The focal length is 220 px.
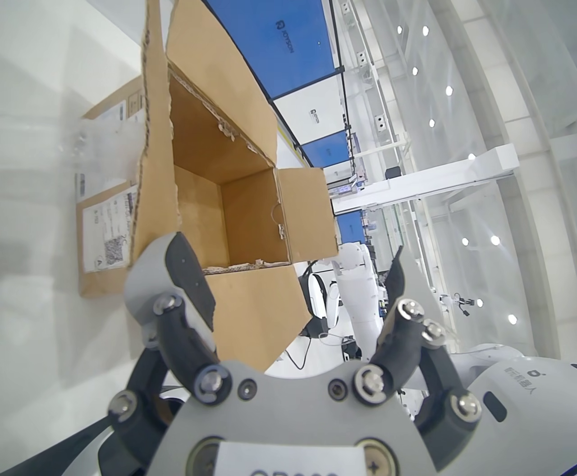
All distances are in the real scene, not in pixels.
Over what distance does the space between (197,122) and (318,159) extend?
4.376 metres

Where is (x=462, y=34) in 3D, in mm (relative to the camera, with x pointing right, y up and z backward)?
(3221, 3902, -3678)

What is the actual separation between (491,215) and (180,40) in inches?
237.97

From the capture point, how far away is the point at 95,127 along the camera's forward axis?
0.838ft

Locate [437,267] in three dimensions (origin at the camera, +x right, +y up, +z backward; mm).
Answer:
(3983, -838, -5882)

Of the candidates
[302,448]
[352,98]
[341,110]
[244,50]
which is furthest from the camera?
[352,98]

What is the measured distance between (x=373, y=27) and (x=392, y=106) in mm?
2100

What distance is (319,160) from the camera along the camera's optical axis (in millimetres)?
4437

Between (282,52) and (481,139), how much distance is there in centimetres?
415.9

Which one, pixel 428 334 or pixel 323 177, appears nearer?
pixel 428 334

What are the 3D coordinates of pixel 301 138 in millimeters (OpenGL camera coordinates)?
(138, 1754, -3783)

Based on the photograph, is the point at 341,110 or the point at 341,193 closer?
the point at 341,110

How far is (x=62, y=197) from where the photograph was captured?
235 millimetres

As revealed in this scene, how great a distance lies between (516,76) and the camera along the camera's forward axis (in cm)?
335.9

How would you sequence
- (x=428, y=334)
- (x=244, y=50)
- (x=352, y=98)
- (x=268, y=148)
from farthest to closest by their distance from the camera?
(x=352, y=98), (x=244, y=50), (x=268, y=148), (x=428, y=334)

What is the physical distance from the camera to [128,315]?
273 mm

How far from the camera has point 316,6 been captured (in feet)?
5.926

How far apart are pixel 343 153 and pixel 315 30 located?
240.6cm

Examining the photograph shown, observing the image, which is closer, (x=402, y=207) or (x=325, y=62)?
(x=325, y=62)

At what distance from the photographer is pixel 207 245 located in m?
0.447

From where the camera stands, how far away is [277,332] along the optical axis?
307mm

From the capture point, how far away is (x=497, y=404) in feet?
0.999

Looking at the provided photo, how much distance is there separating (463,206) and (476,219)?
0.499m
